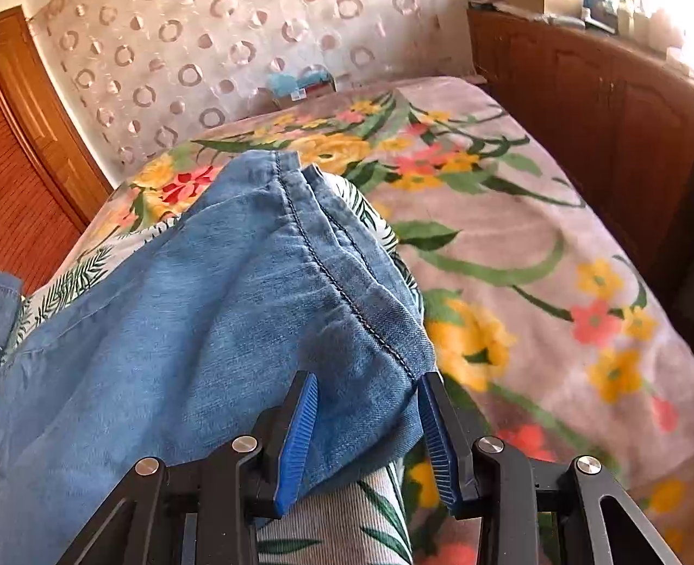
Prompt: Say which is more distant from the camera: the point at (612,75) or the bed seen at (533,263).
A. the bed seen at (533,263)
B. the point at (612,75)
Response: B

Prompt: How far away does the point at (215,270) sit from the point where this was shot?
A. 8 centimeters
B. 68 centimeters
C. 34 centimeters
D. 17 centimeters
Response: D

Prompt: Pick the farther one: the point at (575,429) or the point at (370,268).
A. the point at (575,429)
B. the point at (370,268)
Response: A

